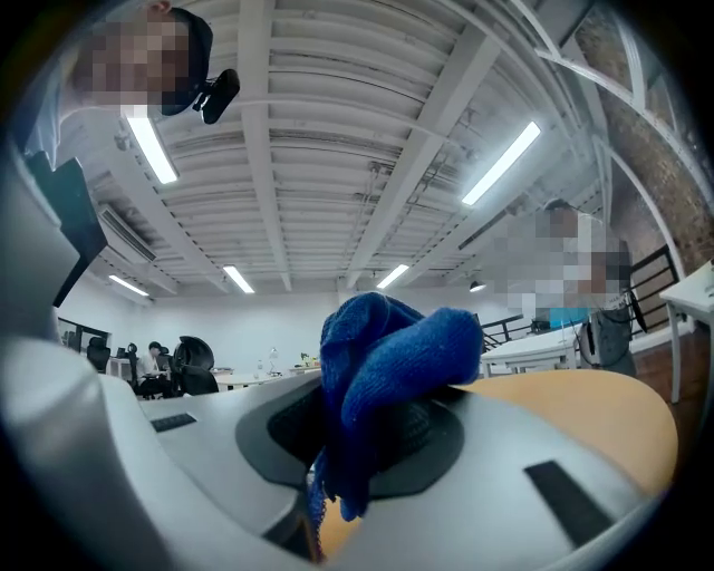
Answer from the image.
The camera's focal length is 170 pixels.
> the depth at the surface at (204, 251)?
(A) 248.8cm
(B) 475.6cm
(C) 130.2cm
(A)
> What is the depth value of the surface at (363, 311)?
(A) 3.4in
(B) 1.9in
(A)
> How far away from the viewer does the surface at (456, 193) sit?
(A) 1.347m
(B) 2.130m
(B)
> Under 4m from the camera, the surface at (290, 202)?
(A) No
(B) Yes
(B)
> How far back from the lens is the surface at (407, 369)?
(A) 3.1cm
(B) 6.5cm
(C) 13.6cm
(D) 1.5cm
(B)
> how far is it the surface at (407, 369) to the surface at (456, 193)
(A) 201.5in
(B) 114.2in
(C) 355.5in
(B)
